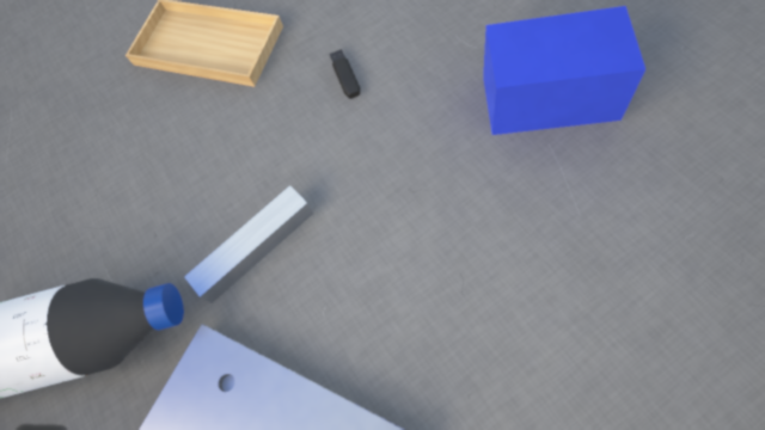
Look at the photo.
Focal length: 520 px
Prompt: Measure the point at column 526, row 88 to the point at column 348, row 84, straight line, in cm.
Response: approximately 16 cm

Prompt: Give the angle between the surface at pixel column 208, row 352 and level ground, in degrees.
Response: approximately 0°

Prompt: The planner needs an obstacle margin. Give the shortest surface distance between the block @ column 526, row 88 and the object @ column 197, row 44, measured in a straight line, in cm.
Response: approximately 20 cm

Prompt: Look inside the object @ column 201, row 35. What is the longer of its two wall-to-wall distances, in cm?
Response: approximately 13 cm

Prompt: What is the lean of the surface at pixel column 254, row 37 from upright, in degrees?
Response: approximately 90°

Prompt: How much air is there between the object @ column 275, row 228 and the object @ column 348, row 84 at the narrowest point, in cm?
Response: approximately 10 cm

